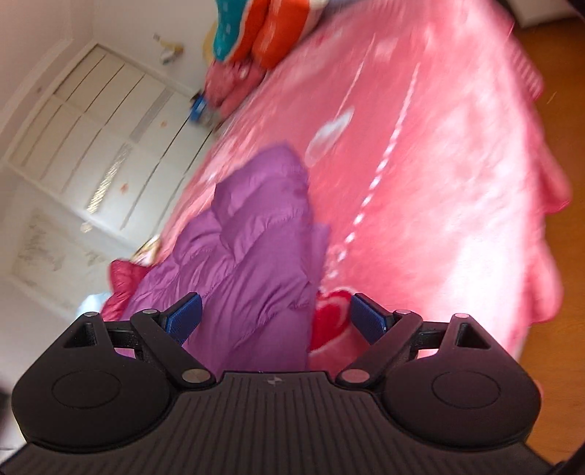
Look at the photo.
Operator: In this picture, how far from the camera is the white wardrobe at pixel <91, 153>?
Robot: Somewhere near 206.5 cm.
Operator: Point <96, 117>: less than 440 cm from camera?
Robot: yes
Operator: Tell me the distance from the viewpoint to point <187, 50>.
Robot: 189.3 cm, roughly.
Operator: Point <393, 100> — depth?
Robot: Roughly 23.0 cm.
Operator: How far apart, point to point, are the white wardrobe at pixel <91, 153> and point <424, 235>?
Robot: 274.9 cm
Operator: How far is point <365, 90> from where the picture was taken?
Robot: It's 29.1 cm away.
